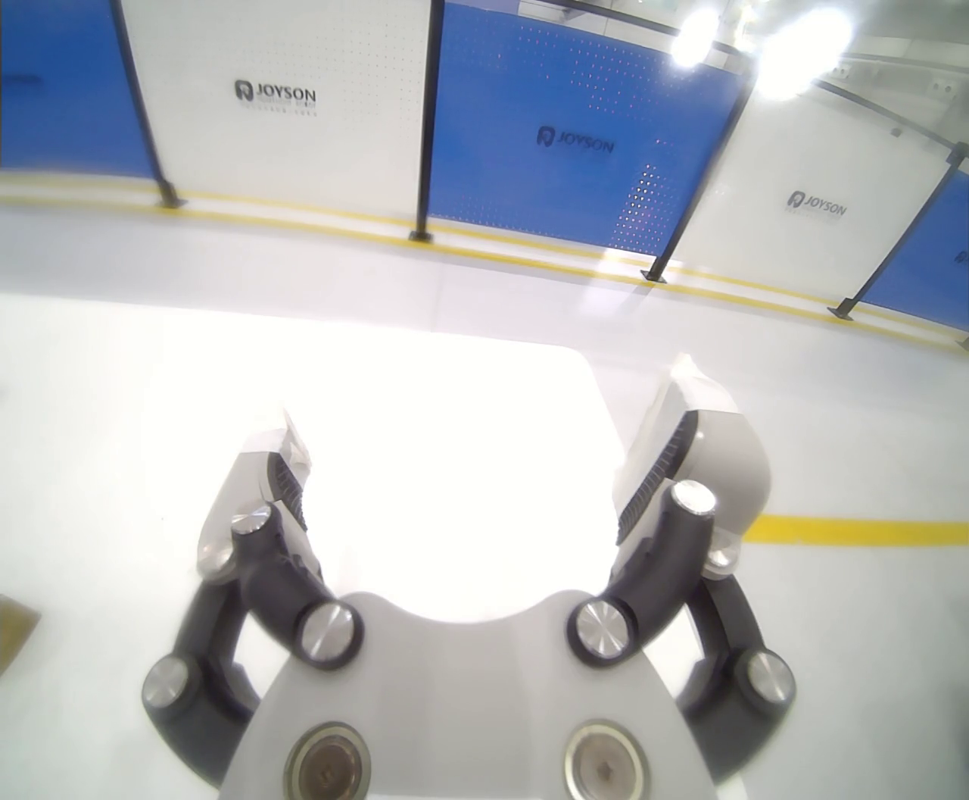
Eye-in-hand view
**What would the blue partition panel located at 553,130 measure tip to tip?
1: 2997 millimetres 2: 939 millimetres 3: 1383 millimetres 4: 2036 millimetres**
3

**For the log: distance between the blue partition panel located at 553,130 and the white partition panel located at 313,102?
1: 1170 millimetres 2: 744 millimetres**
1

